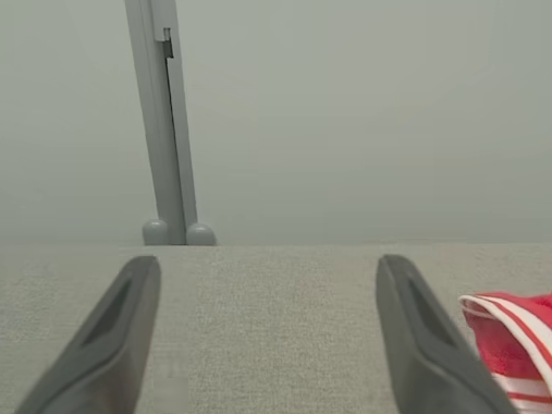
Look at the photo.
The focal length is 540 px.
Question: Camera-to-spot at 341,3 range? In inches, please. A rough figure will do.
Answer: 24 in.

Question: In this picture, how far from the camera is the spot at 359,351? In inches, please. A rough figure will do.
Answer: 12 in.

Question: Compare the depth of the spot at 223,207 and the spot at 47,350; which is closer to the camera?
Answer: The spot at 47,350.

Question: How far from the camera would you say the spot at 168,82 is? In inches, please. A rough figure will do.
Answer: 27 in.

